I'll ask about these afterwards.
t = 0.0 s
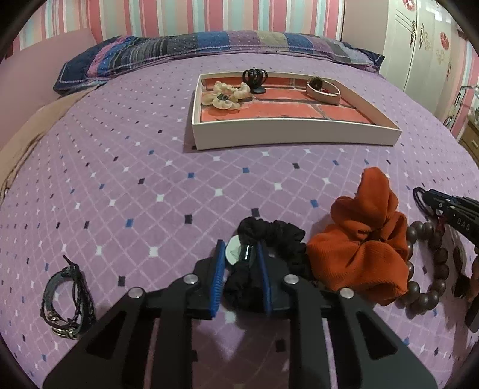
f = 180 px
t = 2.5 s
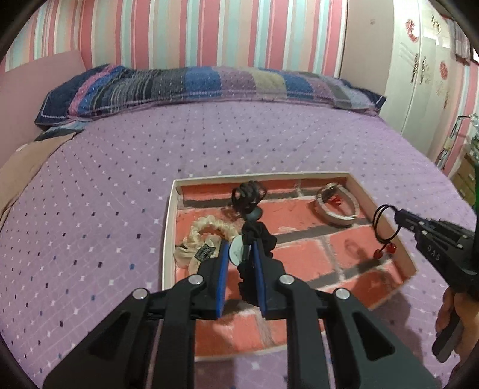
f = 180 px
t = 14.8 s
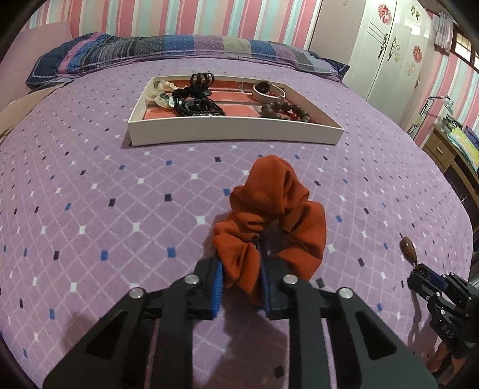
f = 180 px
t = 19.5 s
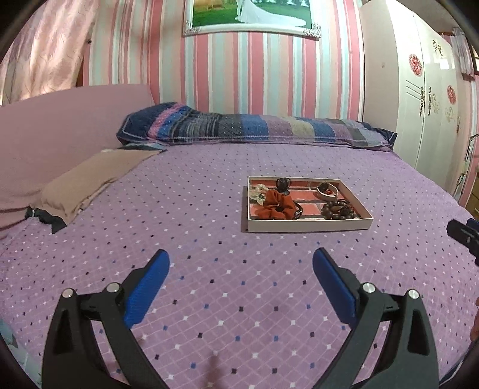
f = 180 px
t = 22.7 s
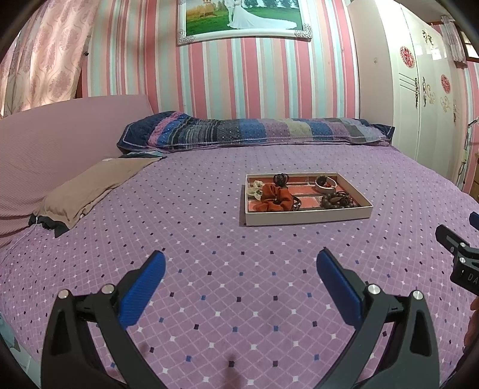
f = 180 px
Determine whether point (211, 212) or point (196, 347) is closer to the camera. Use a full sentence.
When point (211, 212) and point (196, 347) are compared by distance to the camera, the closer is point (196, 347).
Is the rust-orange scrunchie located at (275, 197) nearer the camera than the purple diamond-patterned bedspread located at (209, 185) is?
yes
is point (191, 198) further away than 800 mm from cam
no
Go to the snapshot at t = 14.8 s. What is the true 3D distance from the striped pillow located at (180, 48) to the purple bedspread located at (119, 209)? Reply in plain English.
Straight-line distance, the striped pillow located at (180, 48) to the purple bedspread located at (119, 209): 993 mm.
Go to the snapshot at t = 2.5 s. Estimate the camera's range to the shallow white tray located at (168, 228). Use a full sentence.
The z-distance from the camera to the shallow white tray located at (168, 228) is 213 mm.
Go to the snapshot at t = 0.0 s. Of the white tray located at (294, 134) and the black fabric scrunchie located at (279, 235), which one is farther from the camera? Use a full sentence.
Between the black fabric scrunchie located at (279, 235) and the white tray located at (294, 134), the one lying at greater depth is the white tray.
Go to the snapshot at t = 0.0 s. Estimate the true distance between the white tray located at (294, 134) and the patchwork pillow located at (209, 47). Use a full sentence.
The estimated distance from the patchwork pillow located at (209, 47) to the white tray located at (294, 134) is 886 mm.
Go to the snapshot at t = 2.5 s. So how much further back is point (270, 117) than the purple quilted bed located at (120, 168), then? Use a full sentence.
Subtracting the depth of the purple quilted bed located at (120, 168) from that of point (270, 117) gives 268 mm.
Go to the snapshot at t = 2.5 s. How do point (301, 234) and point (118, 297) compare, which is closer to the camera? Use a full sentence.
Comparing point (301, 234) and point (118, 297), the smaller distance from the camera belongs to point (118, 297).
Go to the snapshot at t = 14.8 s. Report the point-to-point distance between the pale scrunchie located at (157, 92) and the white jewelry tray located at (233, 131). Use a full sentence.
The actual distance between the pale scrunchie located at (157, 92) and the white jewelry tray located at (233, 131) is close to 176 mm.
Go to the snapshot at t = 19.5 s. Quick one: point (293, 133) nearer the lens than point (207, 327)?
no
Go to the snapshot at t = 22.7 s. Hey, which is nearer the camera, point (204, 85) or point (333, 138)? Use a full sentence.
Checking point (204, 85) against point (333, 138), the one with less depth is point (333, 138).
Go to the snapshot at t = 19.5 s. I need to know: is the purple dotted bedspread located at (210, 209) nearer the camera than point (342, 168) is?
yes
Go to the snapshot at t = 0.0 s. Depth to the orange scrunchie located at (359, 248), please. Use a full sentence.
The distance between the lens and the orange scrunchie located at (359, 248) is 88 mm.
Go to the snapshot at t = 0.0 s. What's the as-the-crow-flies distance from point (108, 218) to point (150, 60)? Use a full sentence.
Point (150, 60) lies at a distance from point (108, 218) of about 975 mm.
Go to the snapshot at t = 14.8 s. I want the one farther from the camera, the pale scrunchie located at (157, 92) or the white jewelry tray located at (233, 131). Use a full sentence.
Between the white jewelry tray located at (233, 131) and the pale scrunchie located at (157, 92), the one that lies farther from the camera is the pale scrunchie.
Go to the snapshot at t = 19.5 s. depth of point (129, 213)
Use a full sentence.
The distance from the camera to point (129, 213) is 477 mm.
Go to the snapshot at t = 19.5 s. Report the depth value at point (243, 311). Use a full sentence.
From the lens, point (243, 311) is about 242 mm away.
